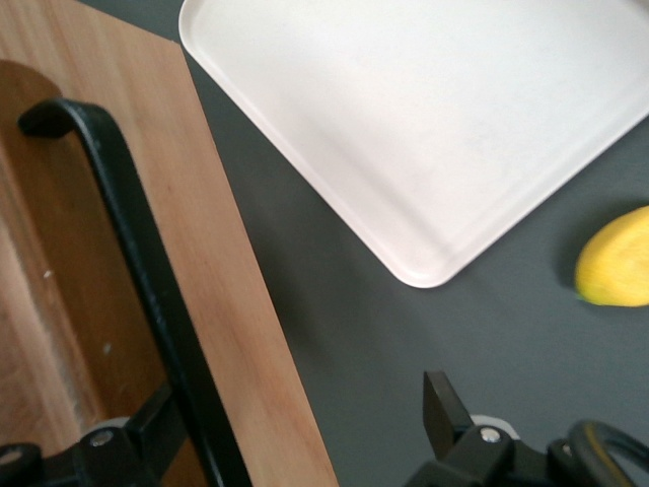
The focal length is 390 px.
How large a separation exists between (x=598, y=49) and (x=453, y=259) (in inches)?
7.27

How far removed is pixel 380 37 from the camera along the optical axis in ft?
1.08

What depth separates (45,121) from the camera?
0.413 feet

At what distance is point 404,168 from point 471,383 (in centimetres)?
20.4

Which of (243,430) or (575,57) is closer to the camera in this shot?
(243,430)

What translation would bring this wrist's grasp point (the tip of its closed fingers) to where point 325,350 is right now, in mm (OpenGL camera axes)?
(5, -59, -256)

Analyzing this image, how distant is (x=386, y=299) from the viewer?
37.3 centimetres

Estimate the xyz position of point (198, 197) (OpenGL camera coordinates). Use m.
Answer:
(-0.069, 0.025, -0.205)

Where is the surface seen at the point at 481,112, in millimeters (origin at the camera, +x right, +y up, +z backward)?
(121, 105, -310)

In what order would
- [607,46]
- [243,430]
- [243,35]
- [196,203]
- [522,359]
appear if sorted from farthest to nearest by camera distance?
[243,35]
[522,359]
[607,46]
[196,203]
[243,430]

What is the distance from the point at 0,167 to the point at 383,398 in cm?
36.3

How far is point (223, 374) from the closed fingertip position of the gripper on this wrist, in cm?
4.7

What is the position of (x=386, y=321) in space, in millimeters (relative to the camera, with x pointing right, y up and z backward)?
(56, -74, -377)

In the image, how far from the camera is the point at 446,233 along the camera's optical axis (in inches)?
13.34

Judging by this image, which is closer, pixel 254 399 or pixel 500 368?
pixel 254 399

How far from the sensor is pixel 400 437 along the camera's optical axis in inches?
15.56

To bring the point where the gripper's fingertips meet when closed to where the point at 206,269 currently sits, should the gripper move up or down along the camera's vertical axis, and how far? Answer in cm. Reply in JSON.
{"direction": "up", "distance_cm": 4.1}

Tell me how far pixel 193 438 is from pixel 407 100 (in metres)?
0.30

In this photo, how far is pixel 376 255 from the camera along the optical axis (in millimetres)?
366

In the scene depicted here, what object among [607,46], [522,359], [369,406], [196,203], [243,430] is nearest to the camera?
[243,430]

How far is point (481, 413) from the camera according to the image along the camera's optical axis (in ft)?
1.17

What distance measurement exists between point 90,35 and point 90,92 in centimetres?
3.1

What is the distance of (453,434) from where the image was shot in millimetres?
103

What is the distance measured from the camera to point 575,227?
0.989 ft

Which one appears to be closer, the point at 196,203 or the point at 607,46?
the point at 196,203

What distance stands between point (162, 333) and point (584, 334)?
12.80 inches

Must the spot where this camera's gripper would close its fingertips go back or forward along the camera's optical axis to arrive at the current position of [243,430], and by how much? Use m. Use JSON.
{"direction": "forward", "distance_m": 0.023}
